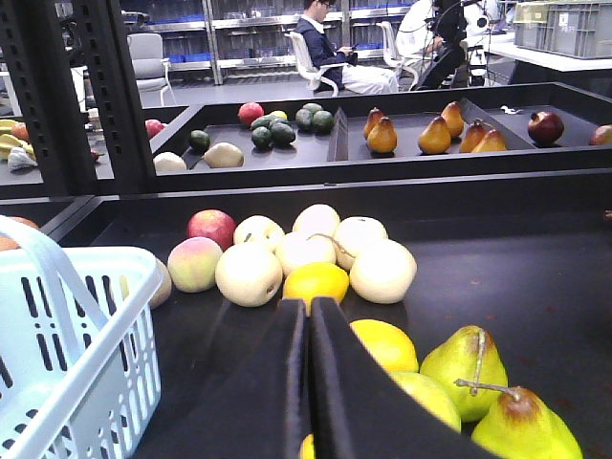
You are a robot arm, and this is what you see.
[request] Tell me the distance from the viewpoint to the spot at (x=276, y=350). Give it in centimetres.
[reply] 8.9
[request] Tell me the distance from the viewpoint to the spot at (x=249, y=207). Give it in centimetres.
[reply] 82.2
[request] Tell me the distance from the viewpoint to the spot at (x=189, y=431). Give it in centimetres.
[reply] 6.3
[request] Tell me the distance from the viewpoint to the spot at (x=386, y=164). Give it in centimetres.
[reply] 89.9
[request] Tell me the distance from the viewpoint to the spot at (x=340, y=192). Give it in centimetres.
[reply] 80.7
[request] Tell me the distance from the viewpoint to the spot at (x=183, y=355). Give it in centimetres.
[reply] 54.0
